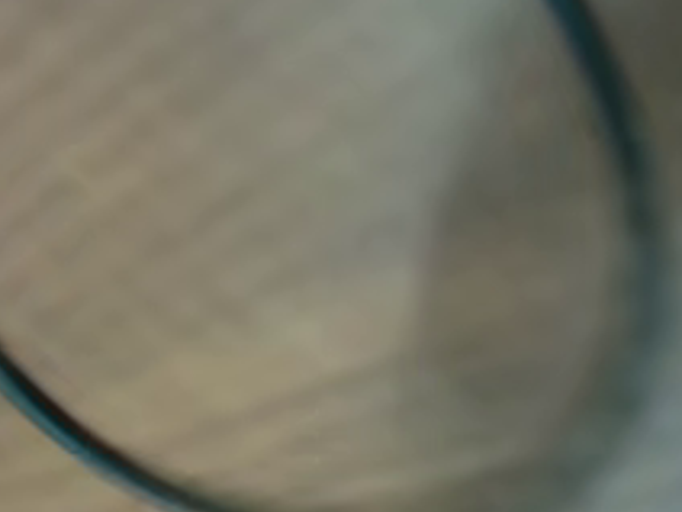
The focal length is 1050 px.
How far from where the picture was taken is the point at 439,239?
0.16m

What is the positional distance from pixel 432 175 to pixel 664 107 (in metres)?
0.04

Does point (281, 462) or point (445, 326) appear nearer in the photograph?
point (445, 326)

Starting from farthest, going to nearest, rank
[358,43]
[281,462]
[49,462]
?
[49,462], [281,462], [358,43]

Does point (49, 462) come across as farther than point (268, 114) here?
Yes

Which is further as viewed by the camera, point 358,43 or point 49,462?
point 49,462

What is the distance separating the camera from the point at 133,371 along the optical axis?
188 mm

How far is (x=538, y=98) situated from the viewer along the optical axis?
0.14 m

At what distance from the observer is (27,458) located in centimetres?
20.5

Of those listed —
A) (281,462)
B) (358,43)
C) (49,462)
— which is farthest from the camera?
(49,462)

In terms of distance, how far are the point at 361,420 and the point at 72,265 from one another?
0.185 feet

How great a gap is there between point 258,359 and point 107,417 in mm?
35

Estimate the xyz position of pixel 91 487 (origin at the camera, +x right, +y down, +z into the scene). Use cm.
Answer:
(-4.6, 4.3, 20.1)

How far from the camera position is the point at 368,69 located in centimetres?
15.3

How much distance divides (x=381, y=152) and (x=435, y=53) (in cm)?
1.7

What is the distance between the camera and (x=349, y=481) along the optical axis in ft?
0.58

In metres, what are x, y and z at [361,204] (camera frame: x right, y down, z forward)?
(0.004, -0.008, 0.159)

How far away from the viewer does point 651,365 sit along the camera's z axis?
0.485ft

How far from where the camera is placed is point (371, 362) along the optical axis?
0.549 feet

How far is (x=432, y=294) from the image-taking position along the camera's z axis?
0.16 meters

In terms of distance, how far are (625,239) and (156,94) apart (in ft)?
0.25

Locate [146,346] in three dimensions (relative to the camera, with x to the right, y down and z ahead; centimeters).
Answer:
(-3.2, 1.6, 18.5)

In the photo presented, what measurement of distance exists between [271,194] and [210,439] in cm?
4.8
